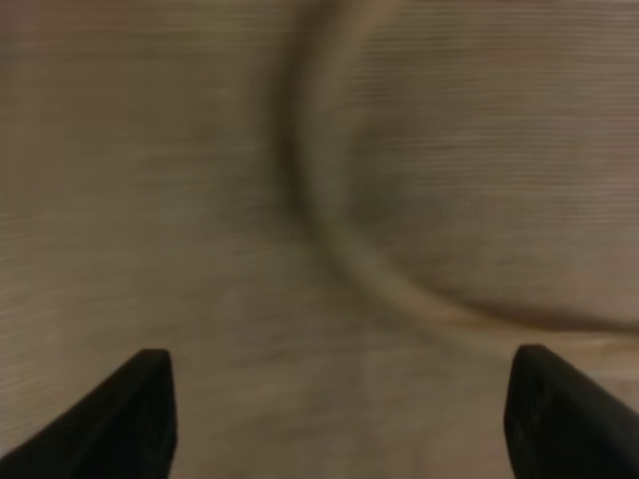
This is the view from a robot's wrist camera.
What distance separates the spot at pixel [477, 446] from the camera?
Answer: 0.267 meters
What's the depth to the spot at pixel [281, 55]?
Answer: 0.225 meters
Estimate the distance between the camera and the spot at pixel [504, 32].
Answer: 0.228 meters
How far would I have to move to get from the spot at pixel [508, 208] to the spot at pixel [477, 446] in a straight line?
Answer: 0.106 meters
distance from camera to the spot at pixel [270, 238]?
Answer: 0.239 meters
Judge whether the spot at pixel [508, 208] lies more than 0.1 meters away from the camera.
Answer: yes
What distance is there between the spot at pixel [504, 32] and the spot at pixel [281, 55]?
Answer: 0.084 meters
What distance is the spot at pixel [173, 215] from the camera at?
Answer: 0.235 meters
